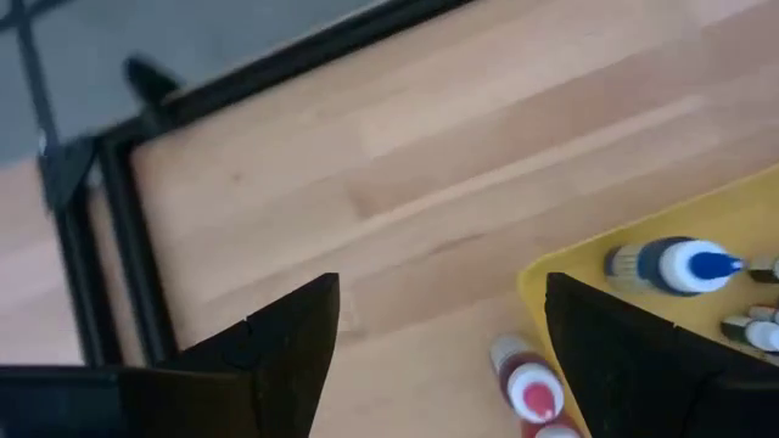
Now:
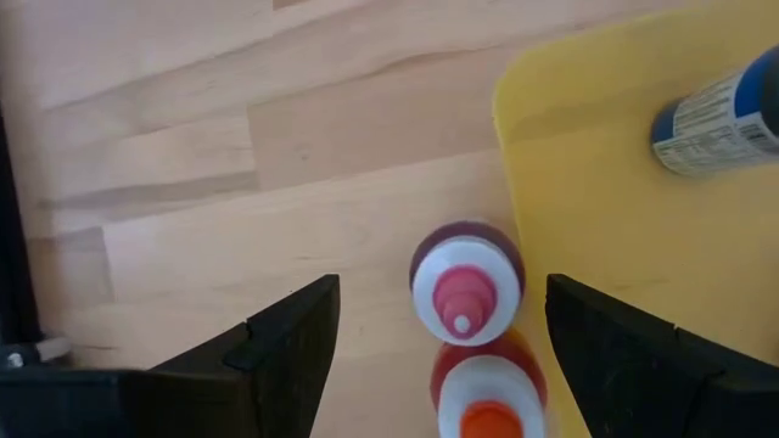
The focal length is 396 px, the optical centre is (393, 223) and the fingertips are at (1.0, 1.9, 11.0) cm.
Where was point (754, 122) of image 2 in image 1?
[645, 278]
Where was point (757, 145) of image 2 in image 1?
[650, 287]
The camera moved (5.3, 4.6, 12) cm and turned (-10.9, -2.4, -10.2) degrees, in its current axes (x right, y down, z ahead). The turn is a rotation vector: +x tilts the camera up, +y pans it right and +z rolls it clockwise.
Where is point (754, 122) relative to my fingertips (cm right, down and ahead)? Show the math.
In image 1: (645, 278)
Lens distortion: small
Without the rotation = (645, 278) rotated by (10.9, 2.4, 10.2) degrees = (656, 249)
Shift in y = 249 - 122 = 127 px
Pixels from centre = 249 - 223 = 26 px
Depth = (focal length * move down - pixels from centre * move ahead) / shift = (396 * 4.6 - 26 * 12) / 127 = (1821.6 - 312) / 127 = 1509.6 / 127 = 11.9 cm
Right of the camera: about 11.0 cm
Down from the camera: about -3.1 cm
Offset = (right, down, depth) - fingertips = (11.0, -3.1, 11.9) - (1.0, 1.9, 11.0) = (10.0, -5.0, 0.9) cm
Is that point where the fingertips would close? no
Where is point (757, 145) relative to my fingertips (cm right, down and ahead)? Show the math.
In image 1: (650, 287)
Lens distortion: small
Without the rotation = (650, 287) rotated by (10.9, 2.4, 10.2) degrees = (659, 258)
Shift in y = 258 - 145 = 113 px
Pixels from centre = 258 - 223 = 35 px
Depth = (focal length * move down - pixels from centre * move ahead) / shift = (396 * 4.6 - 35 * 12) / 113 = (1821.6 - 420) / 113 = 1401.6 / 113 = 12.4 cm
Right of the camera: about 11.6 cm
Down from the camera: about -2.5 cm
Offset = (right, down, depth) - fingertips = (11.6, -2.5, 12.4) - (1.0, 1.9, 11.0) = (10.6, -4.4, 1.4) cm
Is that point where the fingertips would close? no
